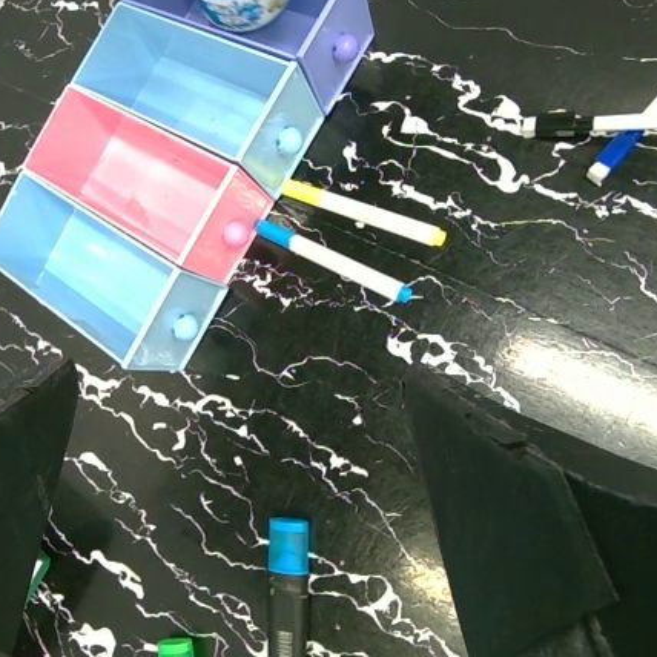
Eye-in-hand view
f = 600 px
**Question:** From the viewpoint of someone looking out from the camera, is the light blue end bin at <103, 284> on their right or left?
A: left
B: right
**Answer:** A

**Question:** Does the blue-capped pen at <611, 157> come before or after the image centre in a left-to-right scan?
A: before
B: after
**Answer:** B

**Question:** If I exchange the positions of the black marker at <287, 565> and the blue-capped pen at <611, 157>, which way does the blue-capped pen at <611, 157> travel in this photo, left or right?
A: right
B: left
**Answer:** B

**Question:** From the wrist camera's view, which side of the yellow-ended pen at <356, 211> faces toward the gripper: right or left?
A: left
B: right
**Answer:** A

